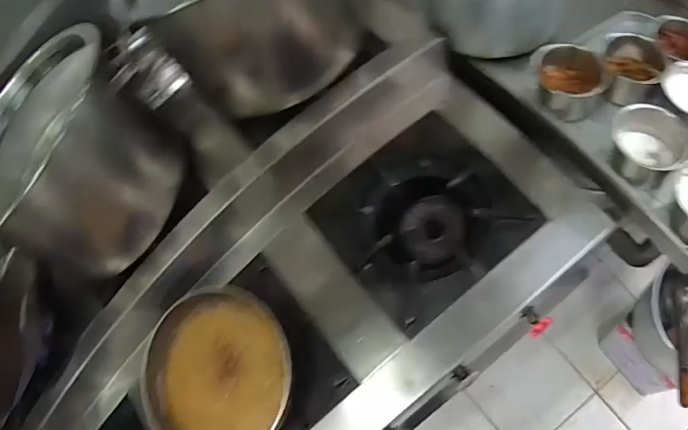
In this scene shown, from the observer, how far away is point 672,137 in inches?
24.24

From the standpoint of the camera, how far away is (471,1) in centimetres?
76.8

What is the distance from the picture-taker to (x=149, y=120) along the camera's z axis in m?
0.854

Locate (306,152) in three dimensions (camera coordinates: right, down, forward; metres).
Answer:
(-0.075, -0.123, 0.936)

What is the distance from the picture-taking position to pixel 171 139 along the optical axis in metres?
0.866

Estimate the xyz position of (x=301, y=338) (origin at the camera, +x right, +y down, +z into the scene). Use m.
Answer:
(-0.075, 0.204, 0.797)

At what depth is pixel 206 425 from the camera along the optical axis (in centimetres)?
72.1

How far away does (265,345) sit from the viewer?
2.340ft

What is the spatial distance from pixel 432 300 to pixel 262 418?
32.2 centimetres

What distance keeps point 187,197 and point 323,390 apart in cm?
41.2

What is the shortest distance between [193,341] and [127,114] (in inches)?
17.33

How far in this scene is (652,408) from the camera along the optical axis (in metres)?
1.188

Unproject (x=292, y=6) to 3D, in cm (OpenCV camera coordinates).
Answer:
(-10.4, -35.5, 76.6)

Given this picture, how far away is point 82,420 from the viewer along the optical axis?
0.897 meters

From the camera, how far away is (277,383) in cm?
68.6
